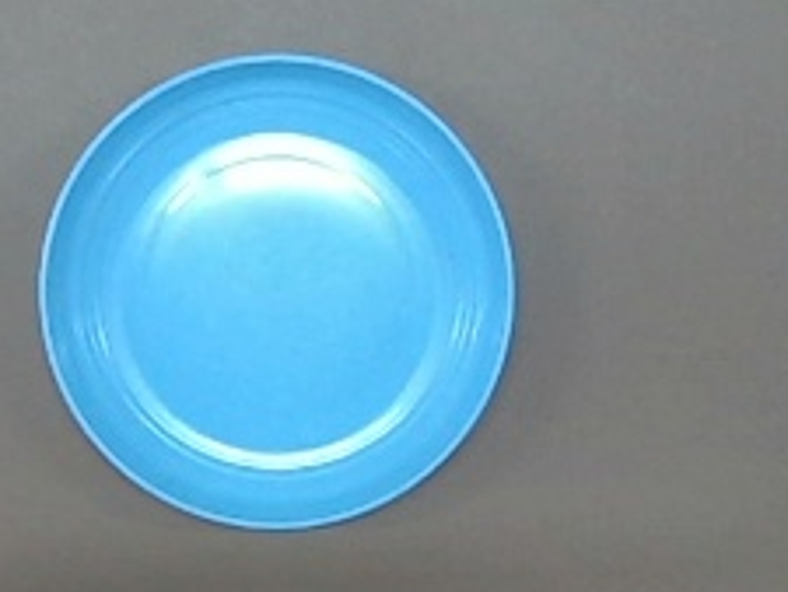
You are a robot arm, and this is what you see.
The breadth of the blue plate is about twenty centimetres.
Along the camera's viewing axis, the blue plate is fifty-eight centimetres out.
